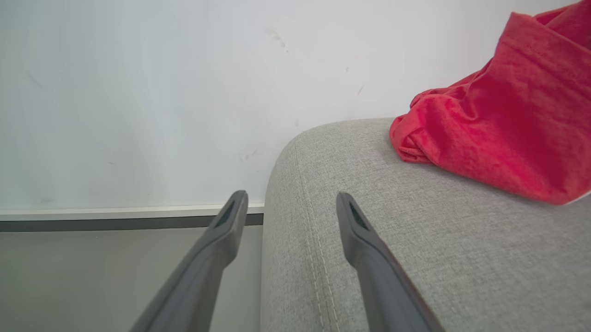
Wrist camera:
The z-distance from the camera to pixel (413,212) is 0.143m.
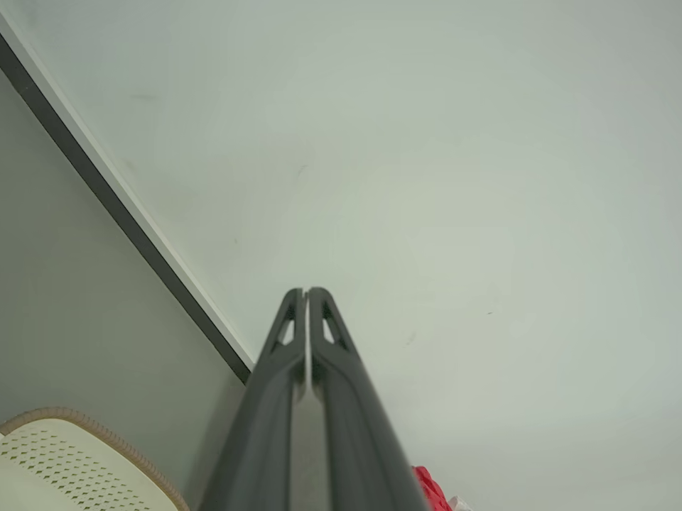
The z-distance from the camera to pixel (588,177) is 0.577m.
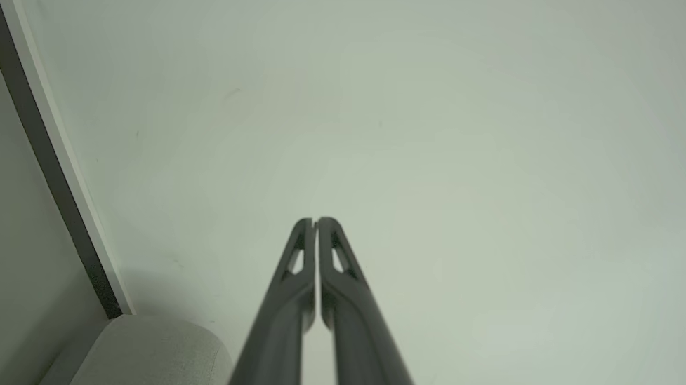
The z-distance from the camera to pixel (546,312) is 0.820m.
